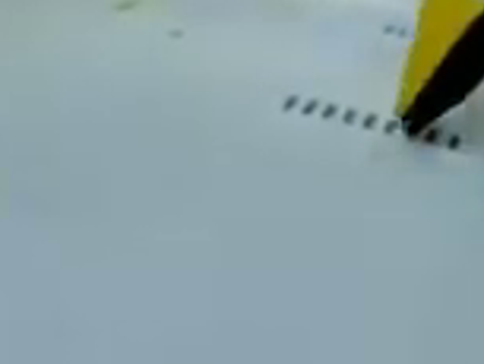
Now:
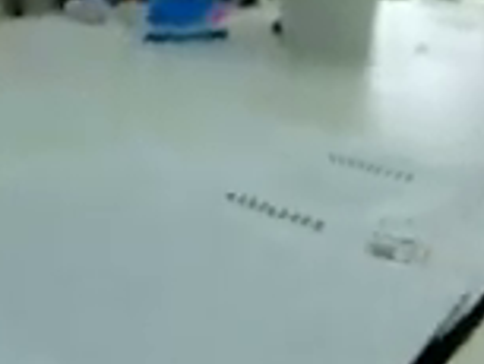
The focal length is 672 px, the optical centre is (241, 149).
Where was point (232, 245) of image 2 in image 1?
[312, 184]
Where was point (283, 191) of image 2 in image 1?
[330, 80]
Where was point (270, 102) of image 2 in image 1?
out of view
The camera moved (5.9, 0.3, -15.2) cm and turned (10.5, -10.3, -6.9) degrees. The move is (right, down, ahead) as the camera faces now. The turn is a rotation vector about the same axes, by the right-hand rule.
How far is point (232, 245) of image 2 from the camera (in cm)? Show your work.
Same point in image 1: (312, 184)
Lens distortion: small
Corrected for the turn = (312, 184) rotated by (-10.5, 10.3, 6.9) degrees = (429, 330)
Disparity in x = 429 - 232 = 197 px
Pixels from centre = 429 - 241 = 188 px
Depth = (focal length * move right - pixels from centre * move ahead) / disparity = (672 * 5.9 - 188 * (-15.2)) / 197 = (3964.8 - (-2857.6)) / 197 = 6822.4 / 197 = 34.6 cm
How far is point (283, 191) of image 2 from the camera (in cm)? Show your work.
Same point in image 1: (330, 80)
Lens distortion: small
Corrected for the turn = (330, 80) rotated by (-10.5, 10.3, 6.9) degrees = (458, 222)
Disparity in x = 458 - 283 = 175 px
Pixels from centre = 458 - 241 = 217 px
Depth = (focal length * move right - pixels from centre * move ahead) / disparity = (672 * 5.9 - 217 * (-15.2)) / 175 = (3964.8 - (-3298.4)) / 175 = 7263.2 / 175 = 41.5 cm
